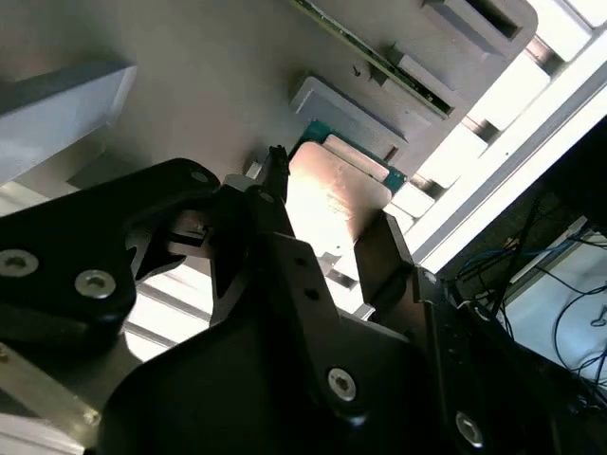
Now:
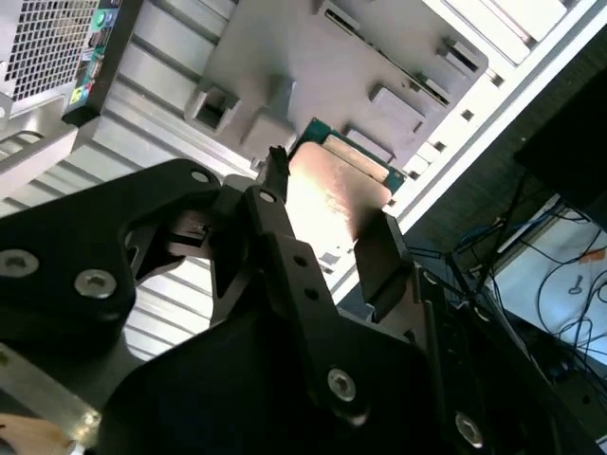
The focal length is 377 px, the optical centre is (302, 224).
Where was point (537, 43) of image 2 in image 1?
out of view
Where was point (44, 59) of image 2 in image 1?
out of view
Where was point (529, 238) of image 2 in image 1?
[546, 264]
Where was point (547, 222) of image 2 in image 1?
[569, 248]
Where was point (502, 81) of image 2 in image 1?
[560, 64]
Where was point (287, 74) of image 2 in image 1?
[116, 51]
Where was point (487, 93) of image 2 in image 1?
[530, 89]
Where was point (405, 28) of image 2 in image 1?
out of view
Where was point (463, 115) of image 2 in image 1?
[479, 132]
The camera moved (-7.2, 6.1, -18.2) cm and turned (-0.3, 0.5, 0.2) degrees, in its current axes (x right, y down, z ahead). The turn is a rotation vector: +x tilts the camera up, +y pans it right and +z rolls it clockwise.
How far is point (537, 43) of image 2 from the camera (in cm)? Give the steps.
In image 1: out of view, so can't triangulate
Depth by eye ≈ 33.9 cm
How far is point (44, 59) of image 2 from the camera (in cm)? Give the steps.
In image 1: out of view, so can't triangulate
Depth by eye ≈ 25.0 cm
